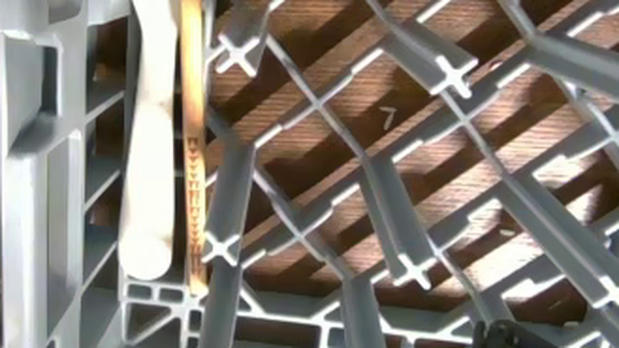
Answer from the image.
Could you estimate how far the surface at <317, 123> is from the camera?
A: 79 centimetres B: 26 centimetres C: 45 centimetres
Answer: B
Depth to the surface at <373, 249>, please.
A: 17 centimetres B: 28 centimetres
Answer: B
Between the surface at <608, 192> and the surface at <373, 55>, which is at greater depth?
A: the surface at <373, 55> B: the surface at <608, 192>
Answer: B
From the surface at <373, 55>, how far is the surface at <475, 89>?
A: 3 centimetres B: 4 centimetres
Answer: B
the surface at <2, 36> vs the surface at <603, 215>, which is further away
A: the surface at <603, 215> B: the surface at <2, 36>
Answer: A
